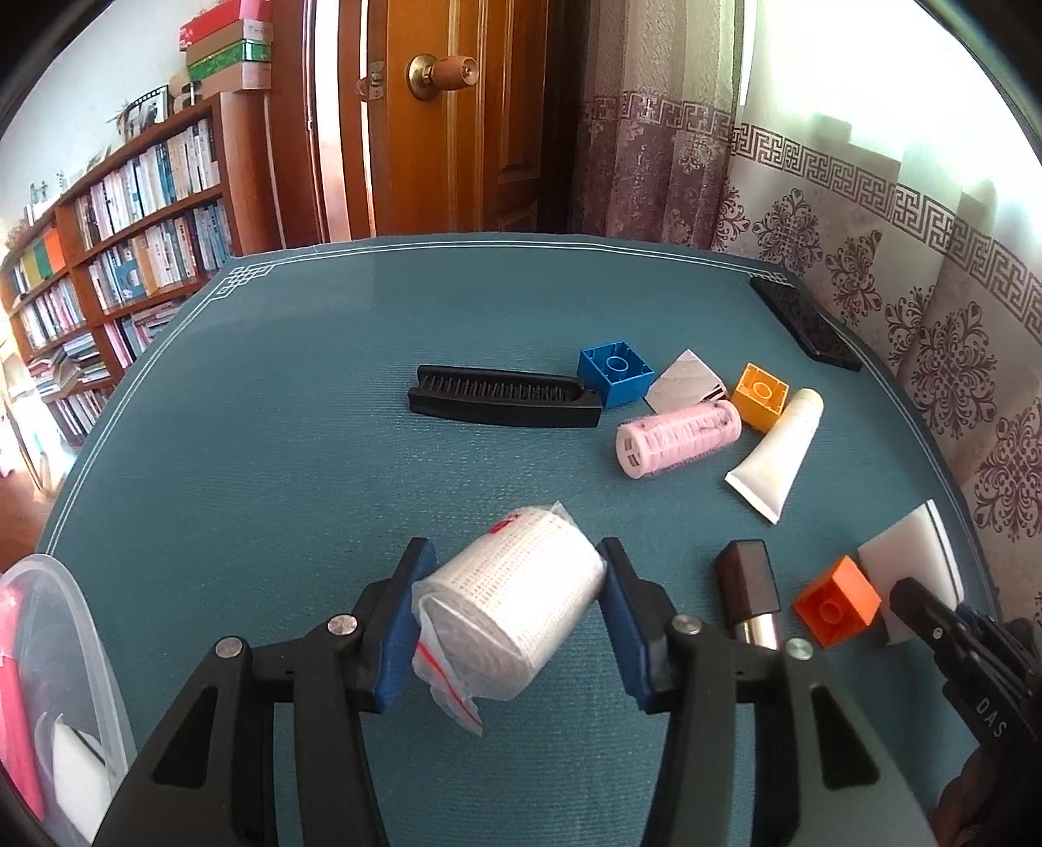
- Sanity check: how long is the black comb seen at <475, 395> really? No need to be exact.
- 4 inches
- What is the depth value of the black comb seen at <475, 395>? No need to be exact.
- 8 inches
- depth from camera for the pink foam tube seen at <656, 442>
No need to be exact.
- 7 inches
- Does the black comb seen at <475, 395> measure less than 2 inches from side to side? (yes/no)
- Yes
